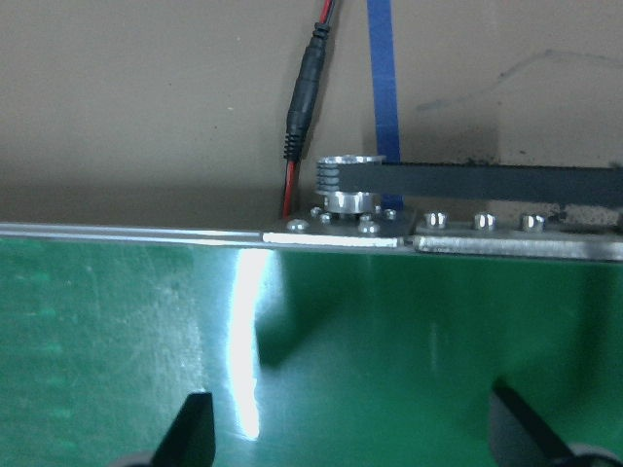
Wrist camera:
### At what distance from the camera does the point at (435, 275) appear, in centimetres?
13.9 cm

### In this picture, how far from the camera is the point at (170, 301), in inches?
6.5 in

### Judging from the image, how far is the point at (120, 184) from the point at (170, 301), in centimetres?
10.4 cm

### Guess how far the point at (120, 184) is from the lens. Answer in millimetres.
240 mm

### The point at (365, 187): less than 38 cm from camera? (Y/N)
Y

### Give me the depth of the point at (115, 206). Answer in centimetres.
24.3 cm

